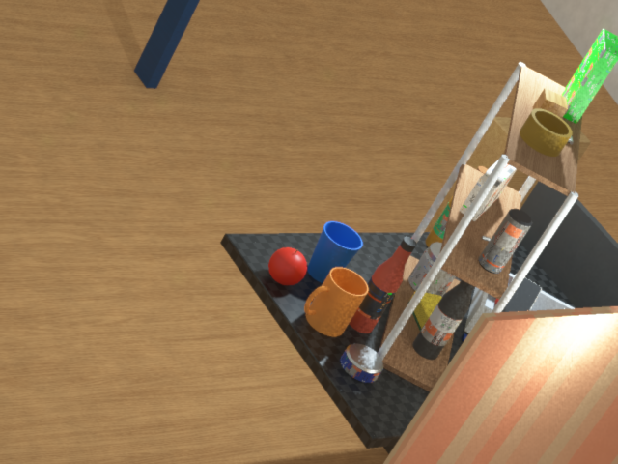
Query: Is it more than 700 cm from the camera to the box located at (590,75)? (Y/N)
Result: N
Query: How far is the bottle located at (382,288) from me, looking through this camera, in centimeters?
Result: ~357 cm
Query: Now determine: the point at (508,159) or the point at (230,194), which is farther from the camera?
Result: the point at (230,194)
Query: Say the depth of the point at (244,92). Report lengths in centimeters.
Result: ~586 cm
